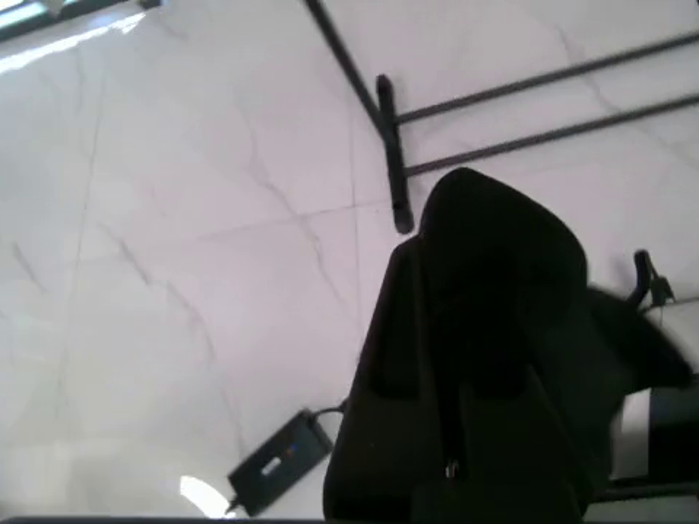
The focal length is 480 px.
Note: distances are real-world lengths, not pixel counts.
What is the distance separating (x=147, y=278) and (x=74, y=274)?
0.810ft

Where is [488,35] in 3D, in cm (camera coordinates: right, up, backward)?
(33.3, 54.1, -109.1)

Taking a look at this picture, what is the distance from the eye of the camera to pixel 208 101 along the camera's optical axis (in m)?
1.340

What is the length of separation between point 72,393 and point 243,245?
55.0 cm

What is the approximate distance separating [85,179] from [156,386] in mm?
692

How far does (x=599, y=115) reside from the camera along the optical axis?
0.936m

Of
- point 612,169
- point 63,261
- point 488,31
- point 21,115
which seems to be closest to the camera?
point 612,169

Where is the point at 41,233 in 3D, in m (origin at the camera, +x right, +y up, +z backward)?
(-0.876, 0.081, -1.403)

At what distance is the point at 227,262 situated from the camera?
1139 mm

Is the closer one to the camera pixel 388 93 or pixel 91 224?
pixel 388 93

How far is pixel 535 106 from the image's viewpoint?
3.250 ft

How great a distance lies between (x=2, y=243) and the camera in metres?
1.447

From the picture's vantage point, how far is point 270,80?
1.286m

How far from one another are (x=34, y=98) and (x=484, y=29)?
1449 mm

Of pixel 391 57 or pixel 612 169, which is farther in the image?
pixel 391 57

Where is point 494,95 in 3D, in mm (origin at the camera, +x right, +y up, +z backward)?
(327, 374, -1027)

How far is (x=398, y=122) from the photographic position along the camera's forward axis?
1085 mm

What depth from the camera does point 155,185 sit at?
130.8cm

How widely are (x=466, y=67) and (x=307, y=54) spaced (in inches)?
17.30

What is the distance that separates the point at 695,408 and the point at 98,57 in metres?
1.799

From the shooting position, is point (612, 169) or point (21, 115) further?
point (21, 115)

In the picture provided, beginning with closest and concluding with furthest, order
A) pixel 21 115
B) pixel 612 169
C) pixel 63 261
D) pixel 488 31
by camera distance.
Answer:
pixel 612 169 < pixel 488 31 < pixel 63 261 < pixel 21 115

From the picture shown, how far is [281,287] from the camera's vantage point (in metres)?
1.065
